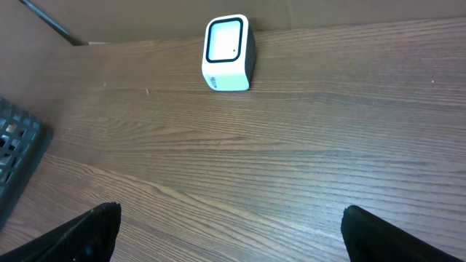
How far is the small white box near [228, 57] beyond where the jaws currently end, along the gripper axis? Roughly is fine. 15 in
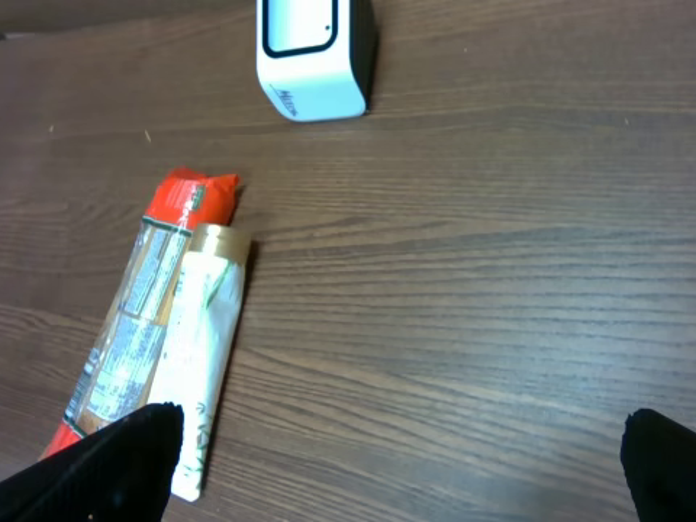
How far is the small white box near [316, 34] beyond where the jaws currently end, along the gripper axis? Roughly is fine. 14 in
